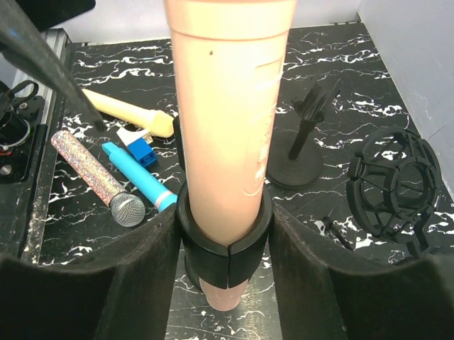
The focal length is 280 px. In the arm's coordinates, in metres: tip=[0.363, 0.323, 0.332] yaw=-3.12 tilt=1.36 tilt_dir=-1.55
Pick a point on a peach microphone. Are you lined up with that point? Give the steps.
Peach microphone: at (229, 44)
Where the gripper would land if lowered straight down: (224, 209)
Gap right in the picture ≈ 0.000 m
Gap up in the picture ≈ 0.005 m
Picture right, in the arm's axes = (cos(yaw), sin(yaw)) = (cos(-3.12), sin(-3.12)) = (-1.000, -0.022)
Picture up, in the arm's axes = (-sin(yaw), cos(yaw)) = (0.022, -1.000)
Move = gap right × picture right + gap up × picture up = 0.000 × (-1.000, -0.022) + 0.005 × (0.022, -1.000) = (0.000, -0.005) m
Target = tip + move = (0.363, 0.323) + (0.000, -0.005) = (0.363, 0.318) m
Distance to move = √(0.000² + (-0.005)²) = 0.005 m
Lined up (within 0.02 m)? 0.005 < 0.02, so yes
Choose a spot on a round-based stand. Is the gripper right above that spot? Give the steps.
Round-based stand: at (296, 173)
Where the gripper would land if lowered straight down: (224, 209)
Gap right in the picture ≈ 0.127 m
Gap up in the picture ≈ 0.176 m
Picture right, in the arm's axes = (cos(yaw), sin(yaw)) = (cos(-3.12), sin(-3.12)) = (-1.000, -0.022)
Picture up, in the arm's axes = (-sin(yaw), cos(yaw)) = (0.022, -1.000)
Move = gap right × picture right + gap up × picture up = 0.127 × (-1.000, -0.022) + 0.176 × (0.022, -1.000) = (-0.123, -0.179) m
Target = tip + move = (0.363, 0.323) + (-0.123, -0.179) = (0.240, 0.144) m
Distance to move = √((-0.123)² + (-0.179)²) = 0.217 m
Lined up (within 0.02 m)? 0.217 ≥ 0.02, so no
